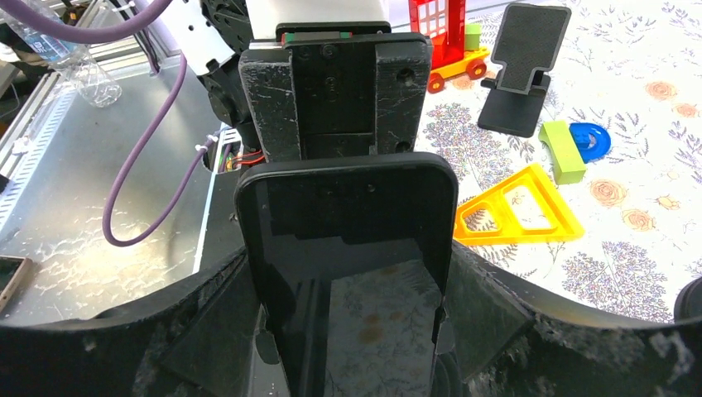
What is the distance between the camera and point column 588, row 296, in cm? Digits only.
33.4
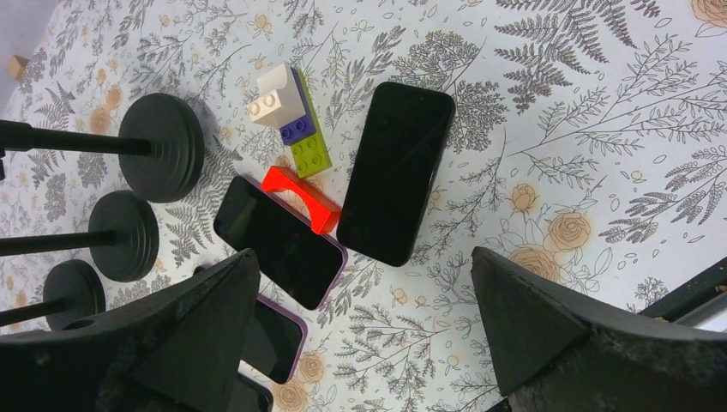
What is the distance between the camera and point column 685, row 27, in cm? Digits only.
23.9
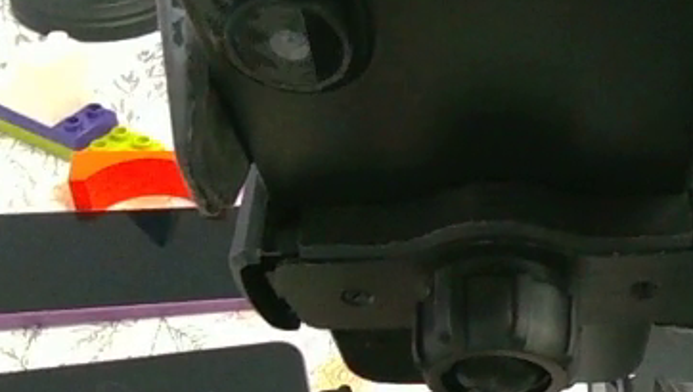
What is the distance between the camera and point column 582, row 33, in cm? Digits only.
10.2
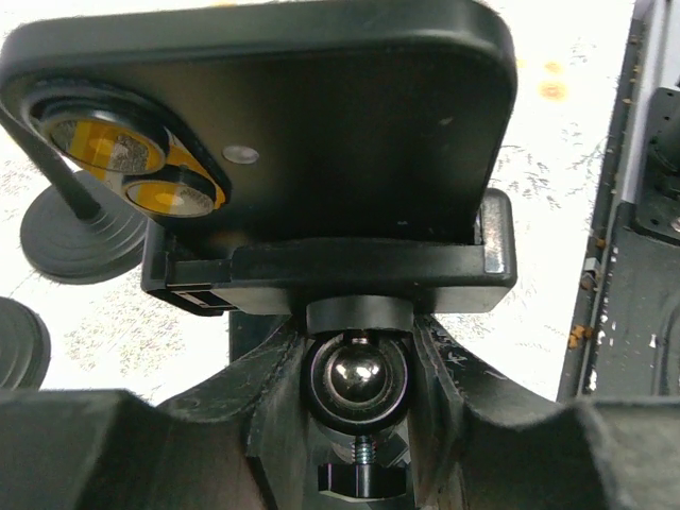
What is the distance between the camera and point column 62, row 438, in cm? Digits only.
3.3
